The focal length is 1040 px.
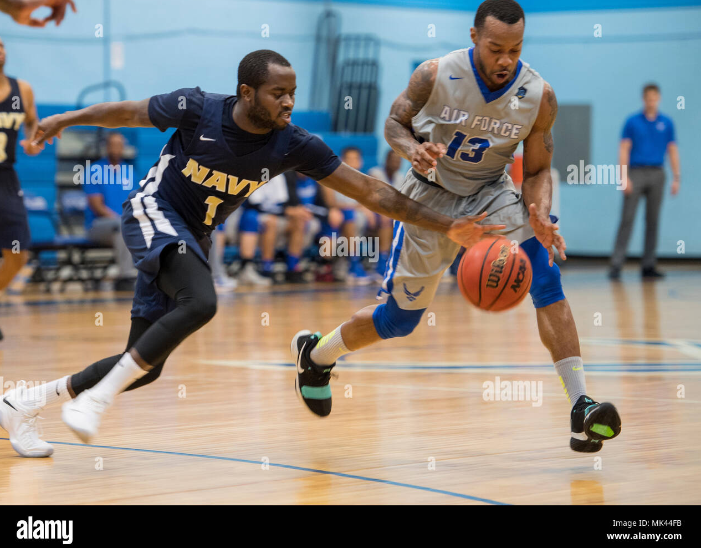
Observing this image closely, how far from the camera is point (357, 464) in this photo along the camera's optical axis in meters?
3.78

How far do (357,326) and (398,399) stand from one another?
33.5 inches

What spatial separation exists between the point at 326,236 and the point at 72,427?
9.08m

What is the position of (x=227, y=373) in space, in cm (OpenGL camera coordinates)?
(-72, -58, -608)

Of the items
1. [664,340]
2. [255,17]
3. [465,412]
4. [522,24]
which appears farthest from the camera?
[255,17]

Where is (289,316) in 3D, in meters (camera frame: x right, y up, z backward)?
(-0.53, -0.37, -9.00)

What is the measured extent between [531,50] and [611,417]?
47.7ft

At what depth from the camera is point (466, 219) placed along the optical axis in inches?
156

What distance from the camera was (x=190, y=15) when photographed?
15565 mm

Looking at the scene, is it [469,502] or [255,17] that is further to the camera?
[255,17]

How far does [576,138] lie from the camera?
55.4ft

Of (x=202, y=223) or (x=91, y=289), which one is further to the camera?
(x=91, y=289)

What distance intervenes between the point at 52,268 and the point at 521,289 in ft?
28.5

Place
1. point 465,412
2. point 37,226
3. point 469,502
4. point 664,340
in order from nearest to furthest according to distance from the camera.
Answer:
point 469,502
point 465,412
point 664,340
point 37,226

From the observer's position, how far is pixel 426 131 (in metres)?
4.27

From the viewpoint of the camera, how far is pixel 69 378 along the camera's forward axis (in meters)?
3.99

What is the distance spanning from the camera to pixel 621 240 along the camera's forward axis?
44.0ft

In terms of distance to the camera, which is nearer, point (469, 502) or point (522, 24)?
point (469, 502)

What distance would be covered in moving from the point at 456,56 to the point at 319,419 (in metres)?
1.73

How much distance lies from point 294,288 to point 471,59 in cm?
779

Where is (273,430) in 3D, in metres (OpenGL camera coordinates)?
(-0.33, -0.67, -4.46)

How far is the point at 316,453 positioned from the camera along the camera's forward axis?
13.1 feet

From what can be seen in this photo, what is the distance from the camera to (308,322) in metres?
8.43
